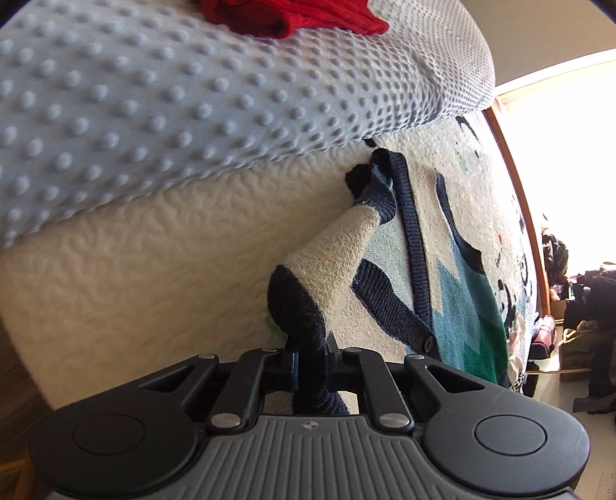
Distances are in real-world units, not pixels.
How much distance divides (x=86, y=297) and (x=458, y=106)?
0.694 m

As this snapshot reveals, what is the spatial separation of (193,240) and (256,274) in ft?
0.199

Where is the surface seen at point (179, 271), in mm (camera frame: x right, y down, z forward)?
(-98, 2, 199)

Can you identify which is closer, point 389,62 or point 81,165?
point 81,165

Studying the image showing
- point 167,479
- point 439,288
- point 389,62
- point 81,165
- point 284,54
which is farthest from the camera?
point 439,288

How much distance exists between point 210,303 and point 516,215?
3.774ft

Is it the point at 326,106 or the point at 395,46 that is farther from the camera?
the point at 395,46

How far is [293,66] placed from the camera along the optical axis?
18.5 cm

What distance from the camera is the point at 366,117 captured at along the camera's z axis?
0.264 metres

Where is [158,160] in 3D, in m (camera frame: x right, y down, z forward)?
(-0.096, -0.068, 0.153)

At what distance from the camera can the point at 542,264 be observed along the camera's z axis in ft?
4.700

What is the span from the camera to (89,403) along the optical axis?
2.17 inches

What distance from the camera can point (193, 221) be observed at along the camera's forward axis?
0.696ft

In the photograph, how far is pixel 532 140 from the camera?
1710 millimetres

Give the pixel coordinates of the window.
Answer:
(558,134)

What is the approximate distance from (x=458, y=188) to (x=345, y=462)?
0.588m

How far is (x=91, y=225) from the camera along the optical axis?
15.5 cm

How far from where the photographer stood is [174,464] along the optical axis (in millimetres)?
43

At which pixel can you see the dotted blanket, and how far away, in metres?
(154, 115), 0.131 metres
